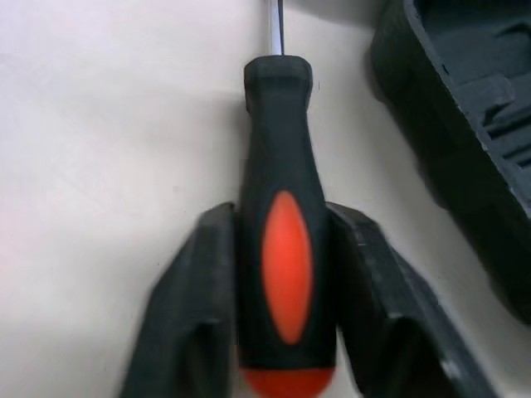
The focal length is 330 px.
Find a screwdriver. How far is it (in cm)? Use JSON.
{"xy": [284, 313], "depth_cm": 7.3}
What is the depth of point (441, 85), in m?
0.091
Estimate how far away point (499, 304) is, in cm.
9.9
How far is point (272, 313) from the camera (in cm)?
7.4
